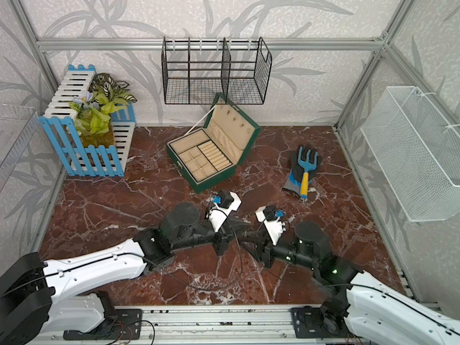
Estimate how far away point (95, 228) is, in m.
0.932
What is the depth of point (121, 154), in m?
1.115
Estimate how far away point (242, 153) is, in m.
1.004
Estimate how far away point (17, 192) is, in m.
0.897
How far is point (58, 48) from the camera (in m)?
0.991
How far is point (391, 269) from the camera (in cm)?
85.1
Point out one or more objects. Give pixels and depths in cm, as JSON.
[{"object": "green jewelry box beige lining", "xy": [204, 156], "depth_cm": 105.2}, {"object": "blue yellow garden fork", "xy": [307, 165], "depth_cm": 107.4}, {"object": "blue white picket fence planter", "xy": [58, 121], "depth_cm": 86.4}, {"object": "artificial green plant", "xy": [93, 110], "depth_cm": 89.9}, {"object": "grey black garden glove", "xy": [292, 186], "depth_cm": 103.0}]
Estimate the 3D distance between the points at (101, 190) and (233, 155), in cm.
50.7
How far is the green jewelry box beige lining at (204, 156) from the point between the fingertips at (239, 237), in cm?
36.6
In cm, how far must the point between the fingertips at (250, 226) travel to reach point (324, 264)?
18.1
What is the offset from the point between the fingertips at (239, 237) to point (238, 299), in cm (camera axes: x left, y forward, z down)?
-0.2, 2.4, 18.3
